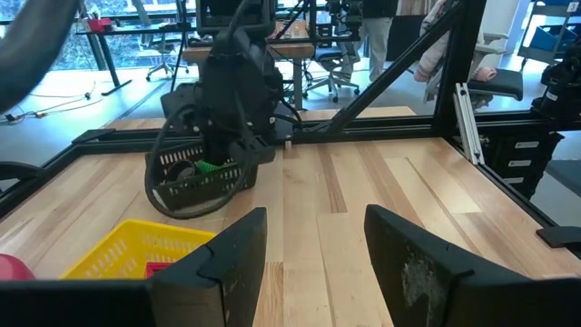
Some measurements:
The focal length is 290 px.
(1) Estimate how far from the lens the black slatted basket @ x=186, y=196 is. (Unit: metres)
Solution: about 0.414 metres
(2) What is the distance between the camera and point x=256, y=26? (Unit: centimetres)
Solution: about 31.8 centimetres
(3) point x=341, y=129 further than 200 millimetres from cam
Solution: yep
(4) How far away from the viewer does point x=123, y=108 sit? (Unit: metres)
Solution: about 3.319 metres
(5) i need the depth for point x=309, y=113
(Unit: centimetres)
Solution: about 69.0 centimetres
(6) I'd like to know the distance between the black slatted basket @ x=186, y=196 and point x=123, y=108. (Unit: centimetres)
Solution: about 347.1 centimetres
